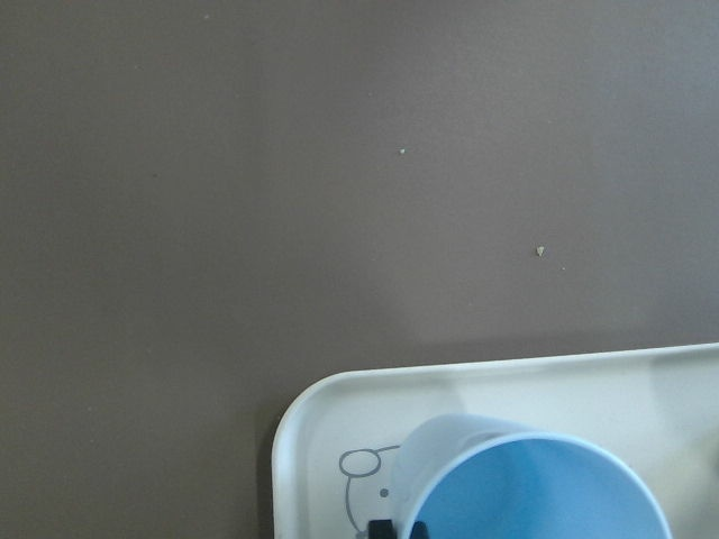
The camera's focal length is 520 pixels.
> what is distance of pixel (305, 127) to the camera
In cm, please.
23.9 cm from the camera.
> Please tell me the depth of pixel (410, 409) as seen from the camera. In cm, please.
Approximately 23.8 cm.
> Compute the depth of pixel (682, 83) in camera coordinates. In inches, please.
The camera is 11.0 in from pixel (682, 83).
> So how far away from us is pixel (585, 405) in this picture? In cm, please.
It's 25.4 cm away.
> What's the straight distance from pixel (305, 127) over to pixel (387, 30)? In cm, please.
approx 6.3 cm
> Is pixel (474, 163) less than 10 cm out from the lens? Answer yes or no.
no
